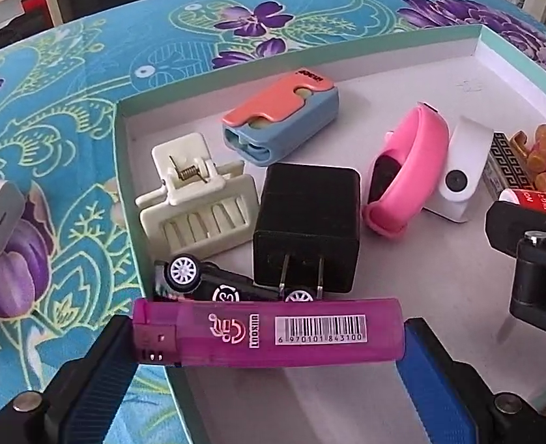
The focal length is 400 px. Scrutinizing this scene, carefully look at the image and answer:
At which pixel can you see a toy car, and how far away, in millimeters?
(221, 281), 140 millimeters

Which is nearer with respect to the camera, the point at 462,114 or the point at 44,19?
the point at 462,114

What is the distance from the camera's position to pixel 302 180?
166 millimetres

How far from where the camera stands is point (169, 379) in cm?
12.3

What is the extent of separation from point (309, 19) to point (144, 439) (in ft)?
1.063

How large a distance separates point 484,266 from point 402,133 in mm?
78

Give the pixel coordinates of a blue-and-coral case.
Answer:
[283, 124]

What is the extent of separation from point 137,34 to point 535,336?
1.151 feet

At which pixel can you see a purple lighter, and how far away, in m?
(268,332), 0.108 m

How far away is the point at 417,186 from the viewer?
15.6 centimetres

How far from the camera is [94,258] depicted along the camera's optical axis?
0.184 m

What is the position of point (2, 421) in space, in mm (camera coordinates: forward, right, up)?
(60, -54, -41)

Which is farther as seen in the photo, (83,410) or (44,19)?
(44,19)

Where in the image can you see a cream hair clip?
(195,201)

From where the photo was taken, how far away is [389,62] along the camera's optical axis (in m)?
0.265

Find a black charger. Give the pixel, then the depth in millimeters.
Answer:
[309, 224], 142 millimeters

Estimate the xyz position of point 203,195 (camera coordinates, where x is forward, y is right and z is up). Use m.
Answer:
(0.153, -0.027, 0.010)

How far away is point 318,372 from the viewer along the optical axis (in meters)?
0.150

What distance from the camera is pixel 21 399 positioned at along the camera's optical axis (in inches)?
2.68

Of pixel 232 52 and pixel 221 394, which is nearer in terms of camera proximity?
pixel 221 394

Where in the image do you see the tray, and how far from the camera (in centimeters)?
(191, 424), 11.9 centimeters

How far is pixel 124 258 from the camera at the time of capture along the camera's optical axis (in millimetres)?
184

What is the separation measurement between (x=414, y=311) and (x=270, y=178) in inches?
3.34
